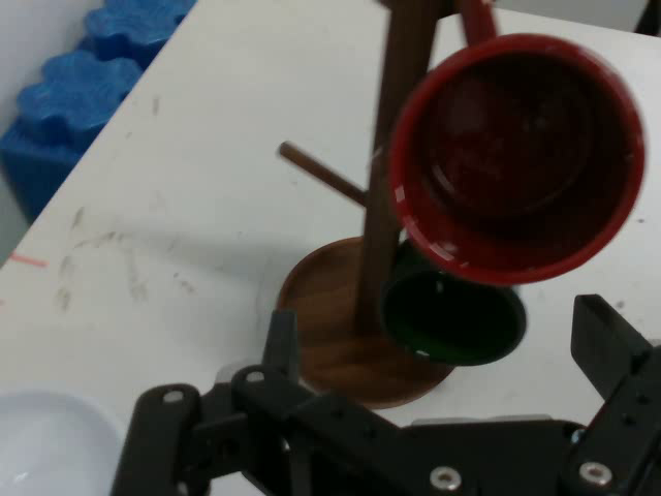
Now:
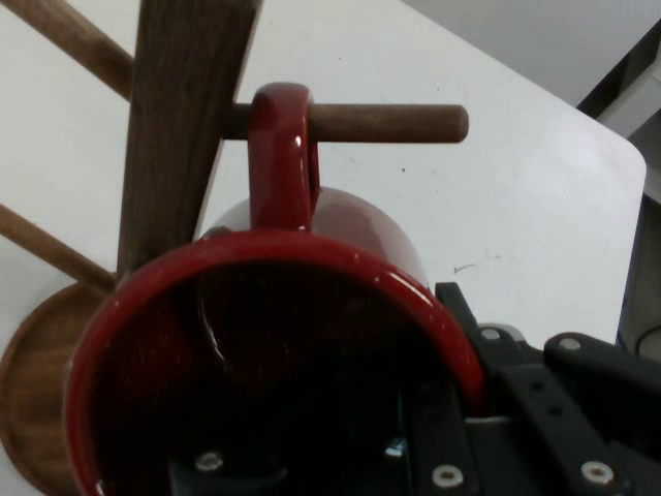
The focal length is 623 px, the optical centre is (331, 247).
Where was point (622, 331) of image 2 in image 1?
out of view
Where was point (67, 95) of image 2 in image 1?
[227, 143]
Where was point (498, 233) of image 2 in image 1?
hidden
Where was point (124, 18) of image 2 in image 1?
[244, 80]
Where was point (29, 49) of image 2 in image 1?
[188, 121]
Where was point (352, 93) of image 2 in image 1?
hidden
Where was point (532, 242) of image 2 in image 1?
hidden
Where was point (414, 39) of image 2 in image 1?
hidden
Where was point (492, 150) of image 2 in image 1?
hidden
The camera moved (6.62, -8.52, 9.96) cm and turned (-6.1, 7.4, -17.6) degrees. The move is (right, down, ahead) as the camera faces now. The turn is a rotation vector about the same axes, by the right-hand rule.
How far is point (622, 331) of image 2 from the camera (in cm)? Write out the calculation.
In image 1: out of view, so can't triangulate
Depth by eye ≈ 126.8 cm
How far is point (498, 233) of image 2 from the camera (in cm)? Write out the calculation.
In image 1: hidden, so can't triangulate
Depth by eye ≈ 53.2 cm
